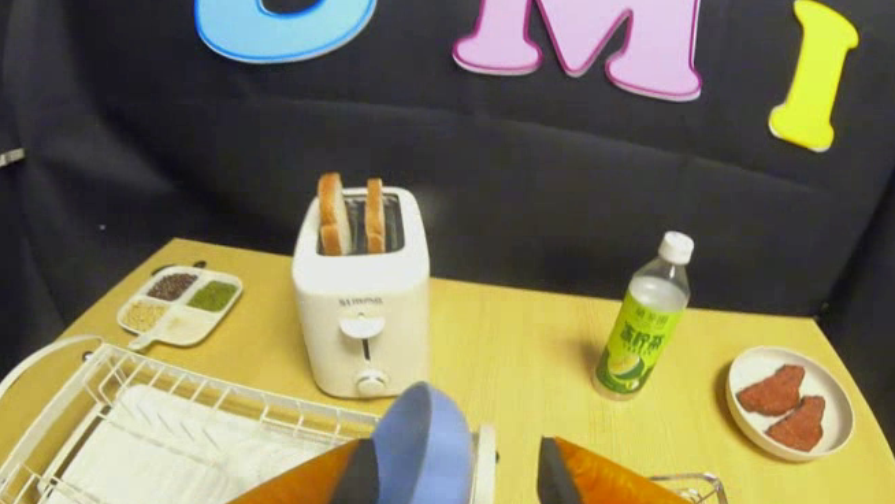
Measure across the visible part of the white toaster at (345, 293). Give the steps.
True size ≈ 10.7 cm
Edge pixels: (297, 296), (427, 288)
Size in the image = √((427 − 297)² + (296 − 288)²) = 130 px
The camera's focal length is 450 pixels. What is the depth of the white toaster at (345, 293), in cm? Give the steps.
Depth = focal length × true size / size in the image = 450 × 10.7 / 130 = 37.0 cm
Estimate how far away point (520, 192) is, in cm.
60.8
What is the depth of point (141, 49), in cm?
45.8
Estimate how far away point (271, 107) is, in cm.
53.3
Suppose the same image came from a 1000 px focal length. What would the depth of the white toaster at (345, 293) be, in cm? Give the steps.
Depth = focal length × true size / size in the image = 1000 × 10.7 / 130 = 82.3 cm
